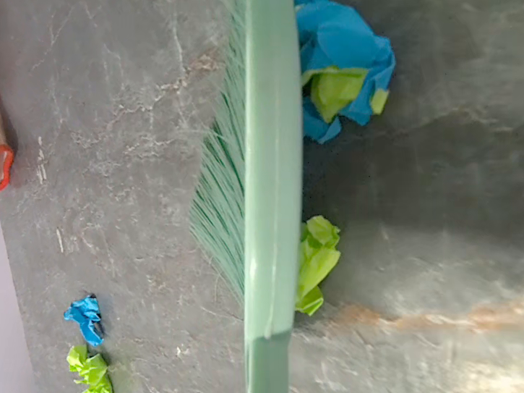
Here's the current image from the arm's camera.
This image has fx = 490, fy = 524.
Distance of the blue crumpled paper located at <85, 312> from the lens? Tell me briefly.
Roughly 34.8 cm from the viewpoint.
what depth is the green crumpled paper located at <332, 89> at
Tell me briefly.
Roughly 12.8 cm.
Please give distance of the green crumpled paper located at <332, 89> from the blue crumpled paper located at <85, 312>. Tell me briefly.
27.4 cm
